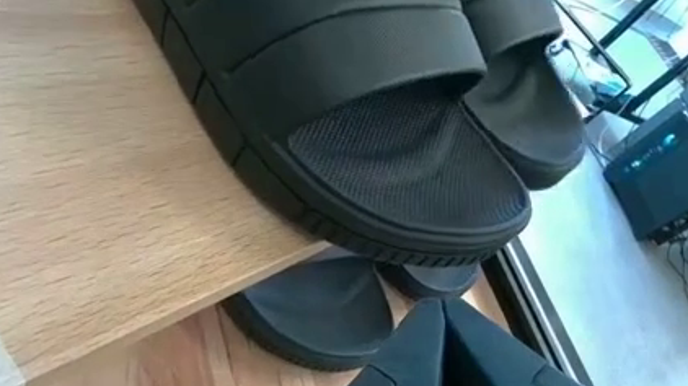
Operator: Does the gap between the lens and pixel [364, 269] exceed 76 centimetres?
Robot: no
Operator: Find the distance between the top wooden board @ [28, 179] and the camera. [centimeters]
Robot: 13.9 centimetres
Operator: Depth of pixel [176, 241] from the viewer? [centimeters]
Robot: 14.8 centimetres
